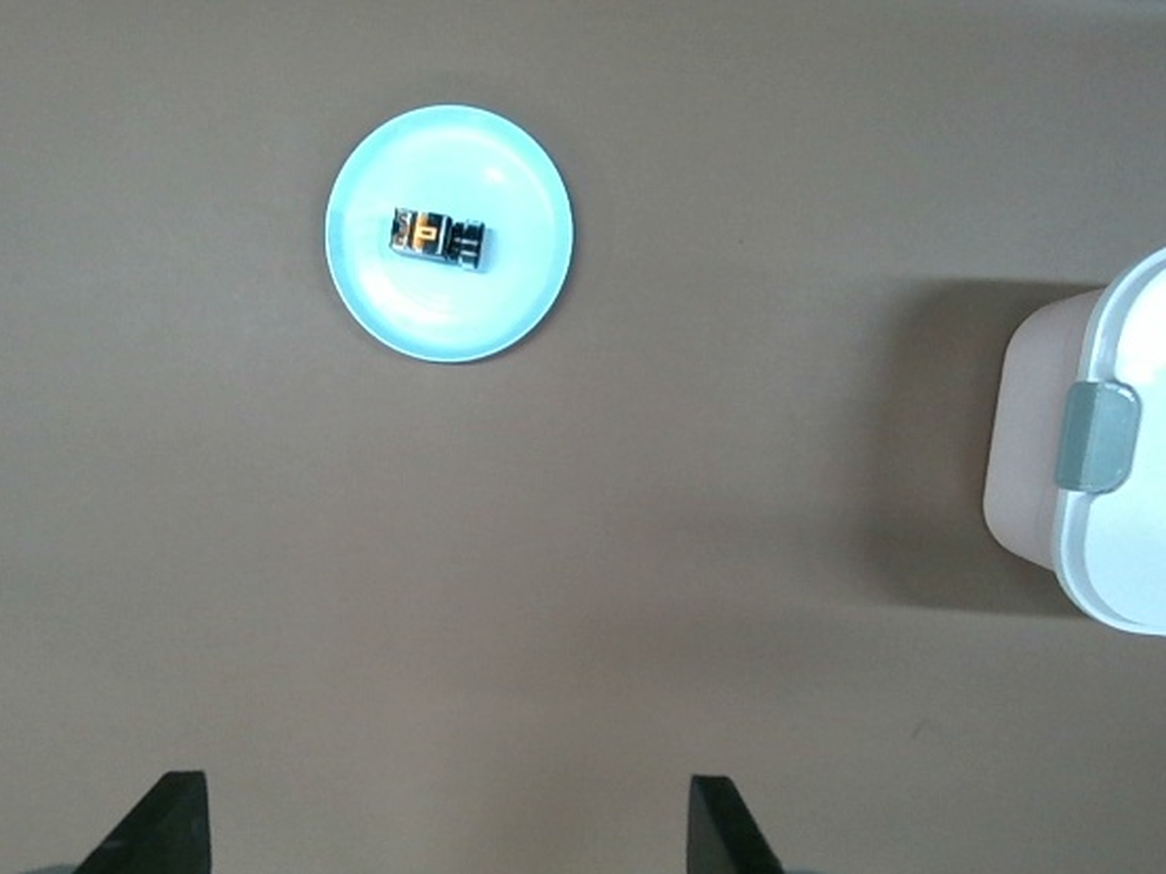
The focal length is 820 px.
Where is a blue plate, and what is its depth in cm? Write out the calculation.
Pixel: (459, 162)
Opposite edges: (392, 120), (505, 345)
Size in the image = sqrt((505 - 392)**2 + (345 - 120)**2) = 252 px
Actual size ~ 18.4 cm
Depth = focal length * actual size / size in the image = 820 * 18.4 / 252 = 59.9 cm
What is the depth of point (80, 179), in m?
0.626
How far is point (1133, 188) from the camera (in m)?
0.599
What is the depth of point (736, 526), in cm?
65.0
